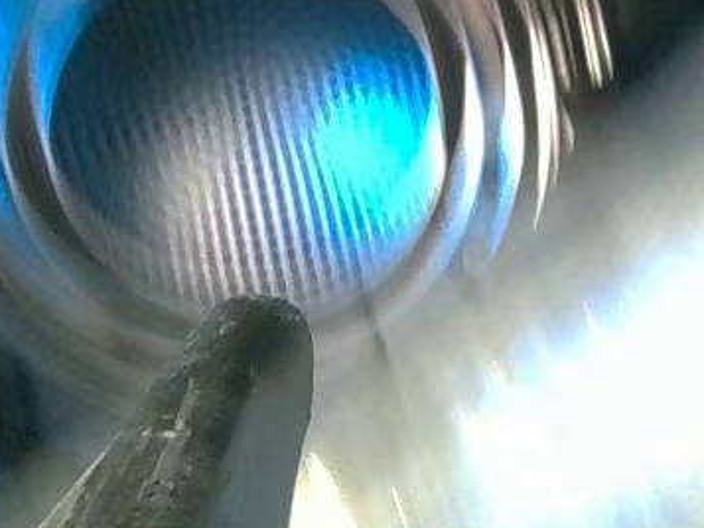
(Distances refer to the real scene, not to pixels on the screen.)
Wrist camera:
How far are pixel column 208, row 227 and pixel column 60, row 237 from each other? around 11 cm
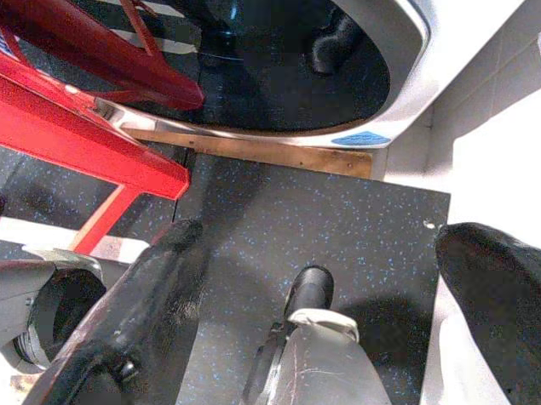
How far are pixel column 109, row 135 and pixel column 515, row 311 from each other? around 50 cm
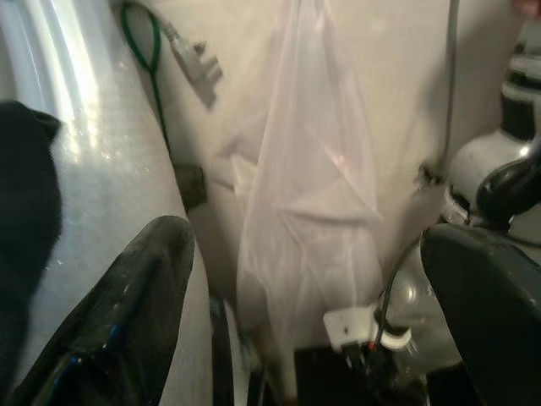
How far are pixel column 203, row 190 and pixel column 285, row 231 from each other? around 13 cm
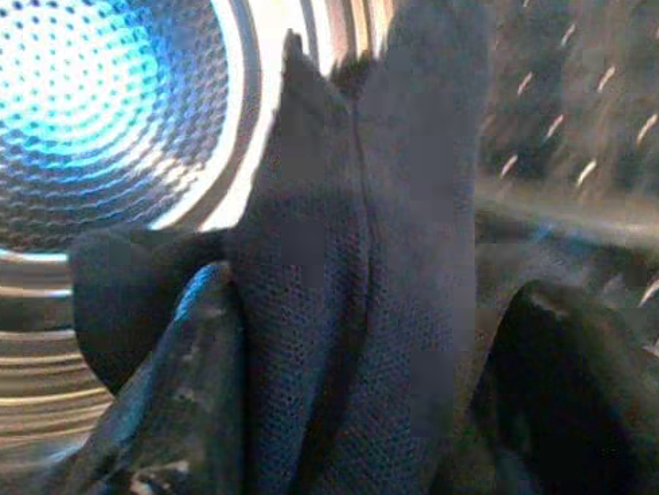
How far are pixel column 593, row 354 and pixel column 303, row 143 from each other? around 5 cm
